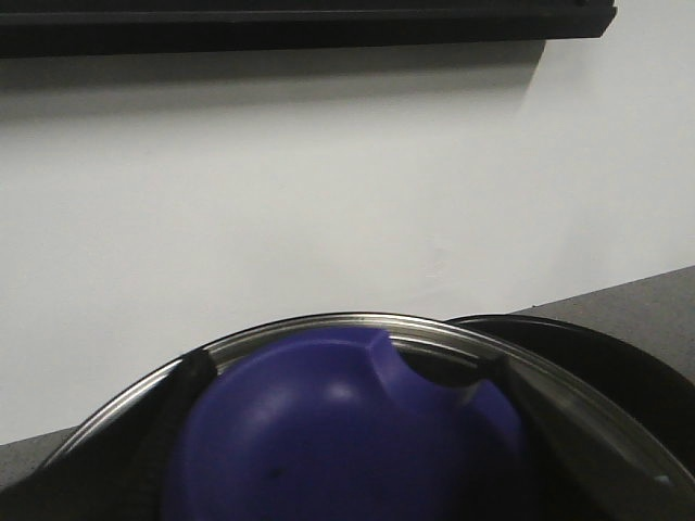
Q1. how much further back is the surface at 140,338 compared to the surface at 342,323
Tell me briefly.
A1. Close to 26.7cm.

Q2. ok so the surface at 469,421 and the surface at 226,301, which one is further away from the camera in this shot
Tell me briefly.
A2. The surface at 226,301 is further away.

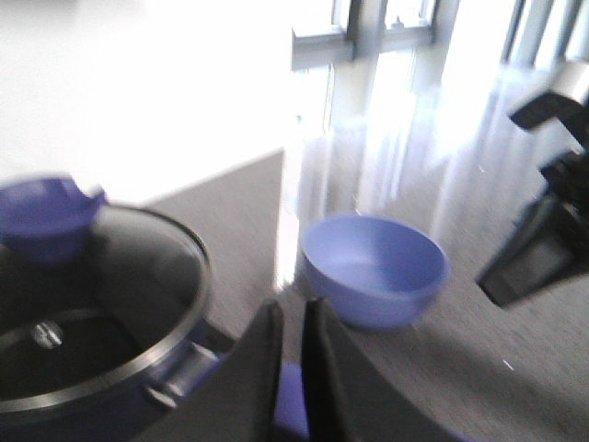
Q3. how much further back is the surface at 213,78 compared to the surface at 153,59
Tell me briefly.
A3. Close to 9.4cm.

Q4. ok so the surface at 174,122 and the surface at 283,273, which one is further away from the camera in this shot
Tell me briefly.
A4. The surface at 174,122 is further away.

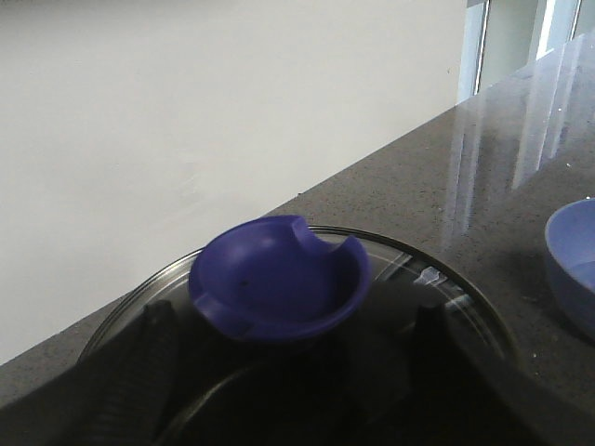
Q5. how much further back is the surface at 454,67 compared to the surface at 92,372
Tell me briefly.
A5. Close to 60.4cm.

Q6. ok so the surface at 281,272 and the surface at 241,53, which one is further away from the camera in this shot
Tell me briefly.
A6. The surface at 241,53 is further away.

